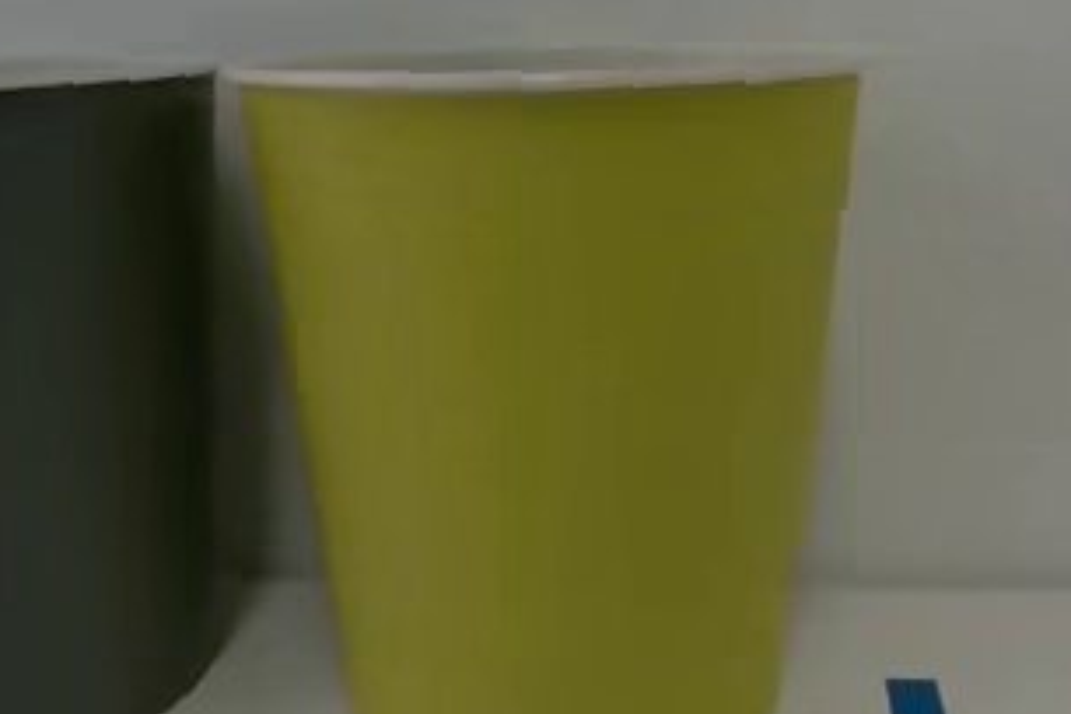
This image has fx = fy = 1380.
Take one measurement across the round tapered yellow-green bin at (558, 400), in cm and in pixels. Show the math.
True size ≈ 16.3 cm
Edges: (307, 436), (817, 420)
Apparent size = √((817 − 307)² + (436 − 420)²) = 510 px
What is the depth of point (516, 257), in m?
0.369
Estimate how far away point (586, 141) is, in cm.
35.5
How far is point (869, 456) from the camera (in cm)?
59.3
